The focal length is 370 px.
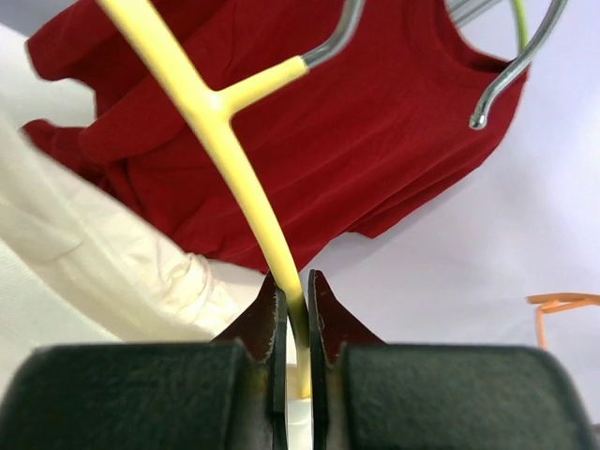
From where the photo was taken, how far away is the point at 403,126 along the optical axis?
0.405m

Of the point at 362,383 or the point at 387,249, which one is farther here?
the point at 387,249

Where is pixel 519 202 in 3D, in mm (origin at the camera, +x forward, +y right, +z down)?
(508, 301, -36)

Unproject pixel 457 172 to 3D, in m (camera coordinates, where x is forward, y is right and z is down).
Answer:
(0.478, 0.201, -0.075)

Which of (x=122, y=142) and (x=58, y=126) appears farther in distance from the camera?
(x=58, y=126)

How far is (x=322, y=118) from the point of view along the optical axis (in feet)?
1.252

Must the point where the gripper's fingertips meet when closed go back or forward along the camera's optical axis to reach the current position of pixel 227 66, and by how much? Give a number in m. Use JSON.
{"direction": "forward", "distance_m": 0.177}

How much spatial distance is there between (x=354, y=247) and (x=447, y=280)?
0.556 ft

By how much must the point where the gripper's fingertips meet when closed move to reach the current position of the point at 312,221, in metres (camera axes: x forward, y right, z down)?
(0.354, 0.014, -0.029)

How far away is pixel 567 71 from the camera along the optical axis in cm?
50.2

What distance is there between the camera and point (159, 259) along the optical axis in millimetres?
405

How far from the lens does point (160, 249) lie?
407 millimetres

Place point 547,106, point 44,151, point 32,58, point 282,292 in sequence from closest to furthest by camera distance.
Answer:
1. point 282,292
2. point 32,58
3. point 44,151
4. point 547,106

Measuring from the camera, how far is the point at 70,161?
397mm

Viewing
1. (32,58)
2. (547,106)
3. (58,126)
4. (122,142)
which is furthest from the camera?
(547,106)

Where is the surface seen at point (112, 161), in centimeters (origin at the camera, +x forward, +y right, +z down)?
(38.4, -20.1, -7.1)

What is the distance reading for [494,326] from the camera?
1.636ft

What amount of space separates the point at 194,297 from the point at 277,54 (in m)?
0.294

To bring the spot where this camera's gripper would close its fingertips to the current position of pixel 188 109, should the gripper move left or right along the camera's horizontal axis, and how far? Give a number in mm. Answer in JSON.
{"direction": "left", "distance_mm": 23}

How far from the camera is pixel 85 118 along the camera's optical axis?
0.471m

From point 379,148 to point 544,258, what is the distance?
0.271m

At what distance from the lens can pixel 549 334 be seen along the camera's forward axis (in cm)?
46.0

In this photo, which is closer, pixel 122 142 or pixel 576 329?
pixel 122 142

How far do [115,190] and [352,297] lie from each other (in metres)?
0.410

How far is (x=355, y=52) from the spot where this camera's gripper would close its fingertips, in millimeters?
267

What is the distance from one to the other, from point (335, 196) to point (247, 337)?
395 mm

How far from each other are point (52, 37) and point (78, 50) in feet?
0.064
